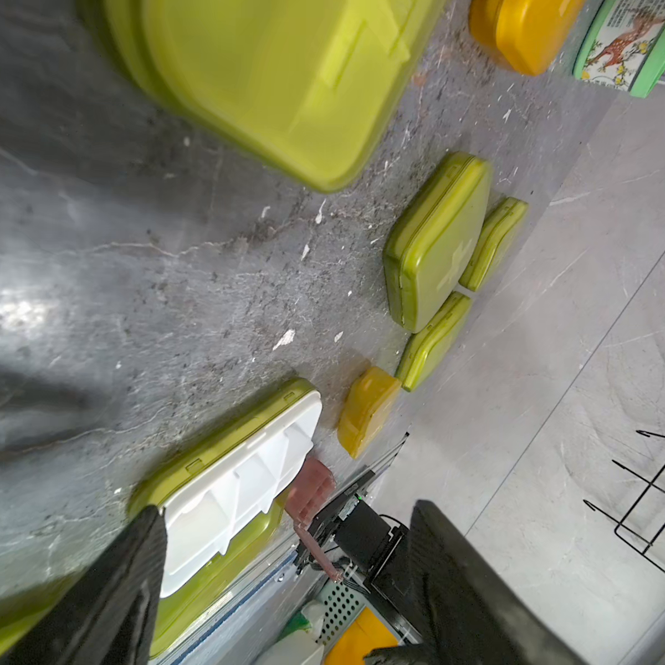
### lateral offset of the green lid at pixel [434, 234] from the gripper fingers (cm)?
Estimate: 6.8 centimetres to the right.

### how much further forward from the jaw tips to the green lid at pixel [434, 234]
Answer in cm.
Roughly 10.8 centimetres.

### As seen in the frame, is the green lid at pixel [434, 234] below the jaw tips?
No.

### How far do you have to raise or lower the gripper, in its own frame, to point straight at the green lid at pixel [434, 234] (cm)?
I'd say 4.3 centimetres up.

